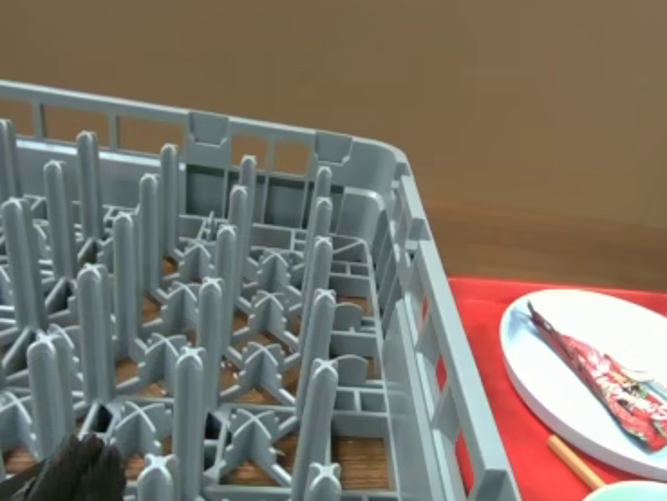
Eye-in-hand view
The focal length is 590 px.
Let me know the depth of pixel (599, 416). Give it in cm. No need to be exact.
36 cm
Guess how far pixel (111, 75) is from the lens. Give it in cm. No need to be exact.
56 cm
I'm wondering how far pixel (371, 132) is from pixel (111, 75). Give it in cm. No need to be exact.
25 cm
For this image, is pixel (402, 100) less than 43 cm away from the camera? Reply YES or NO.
NO
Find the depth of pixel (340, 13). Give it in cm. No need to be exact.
54 cm
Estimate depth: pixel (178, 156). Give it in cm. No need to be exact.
44 cm
